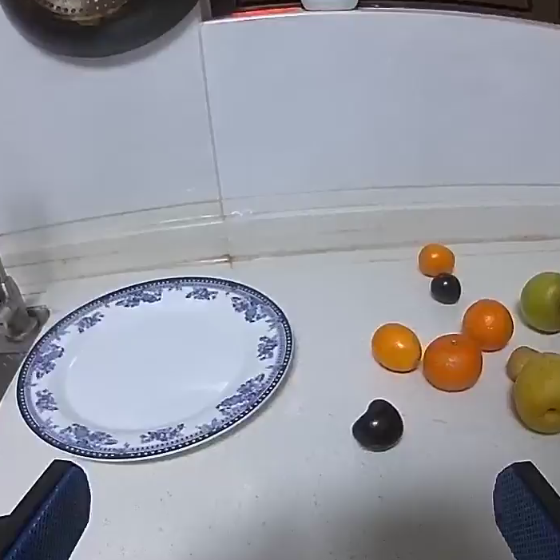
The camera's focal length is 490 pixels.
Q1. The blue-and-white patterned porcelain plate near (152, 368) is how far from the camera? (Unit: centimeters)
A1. Roughly 36.2 centimeters.

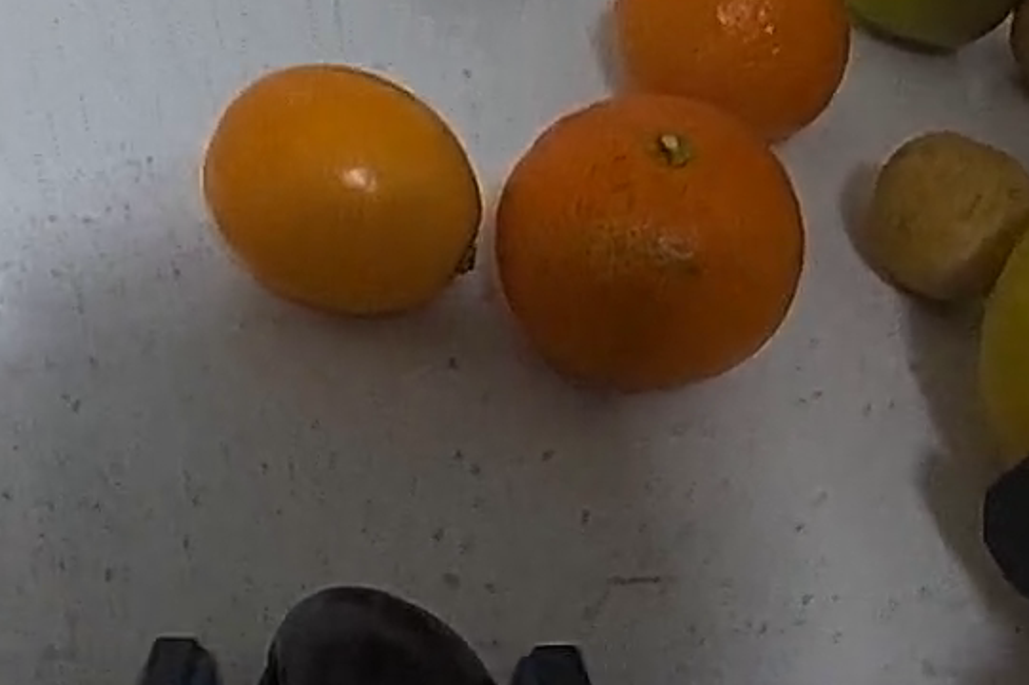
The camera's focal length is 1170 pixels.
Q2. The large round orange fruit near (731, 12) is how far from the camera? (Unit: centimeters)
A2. Roughly 17.0 centimeters.

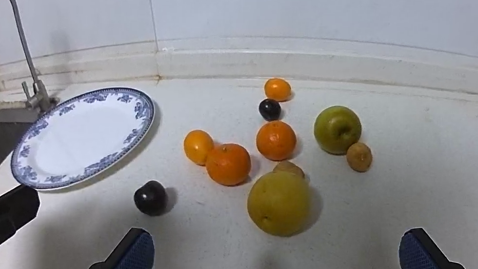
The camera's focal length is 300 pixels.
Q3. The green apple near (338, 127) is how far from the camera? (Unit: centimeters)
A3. Roughly 29.0 centimeters.

